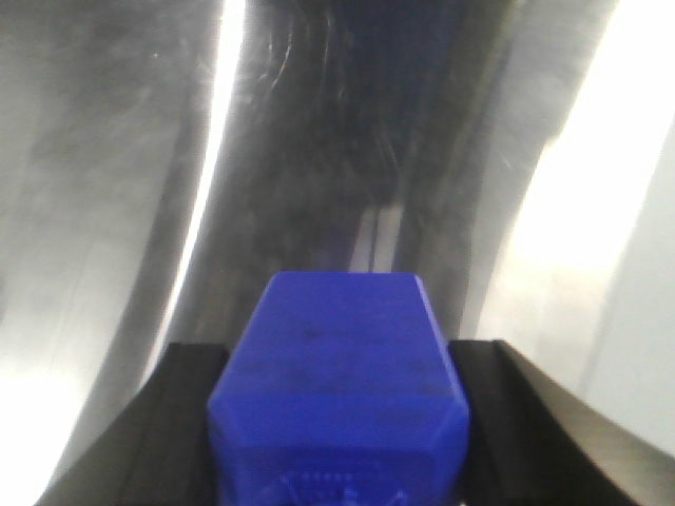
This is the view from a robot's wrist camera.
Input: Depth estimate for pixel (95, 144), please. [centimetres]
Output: 24 cm.
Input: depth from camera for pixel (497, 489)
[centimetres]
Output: 7 cm.
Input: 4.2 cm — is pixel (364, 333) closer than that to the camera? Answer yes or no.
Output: No.
